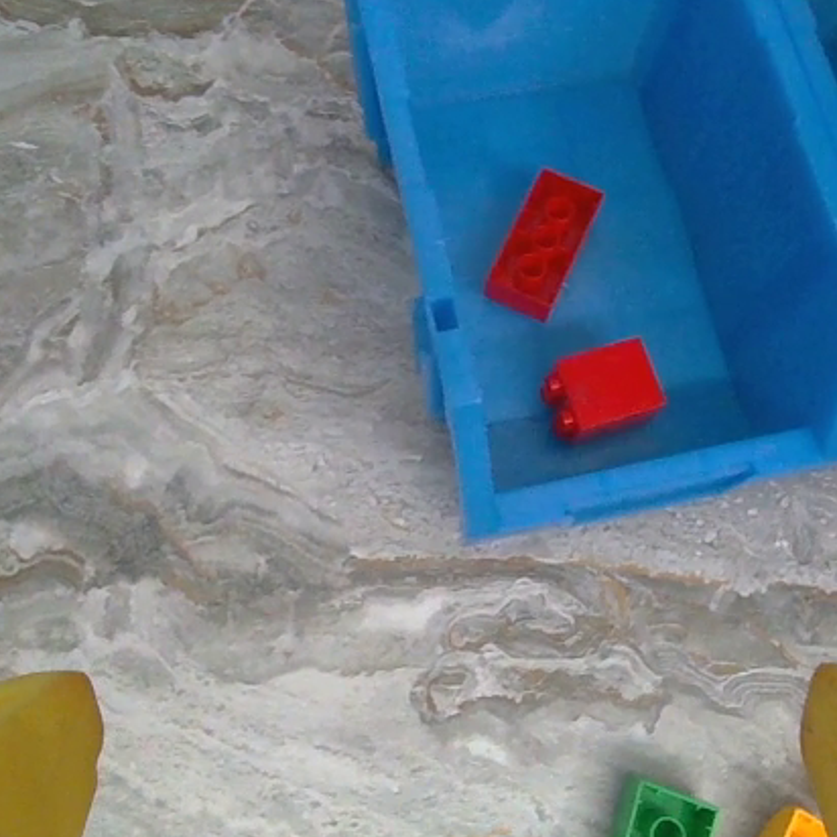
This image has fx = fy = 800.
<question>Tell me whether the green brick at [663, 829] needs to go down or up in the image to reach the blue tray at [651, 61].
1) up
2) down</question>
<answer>1</answer>
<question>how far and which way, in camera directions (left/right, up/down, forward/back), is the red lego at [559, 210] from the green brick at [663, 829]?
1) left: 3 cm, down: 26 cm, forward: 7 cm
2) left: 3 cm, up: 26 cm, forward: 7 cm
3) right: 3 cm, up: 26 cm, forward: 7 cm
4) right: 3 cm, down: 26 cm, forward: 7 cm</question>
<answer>2</answer>
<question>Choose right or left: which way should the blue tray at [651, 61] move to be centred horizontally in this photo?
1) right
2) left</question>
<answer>2</answer>
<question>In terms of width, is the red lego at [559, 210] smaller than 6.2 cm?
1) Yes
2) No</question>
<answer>1</answer>
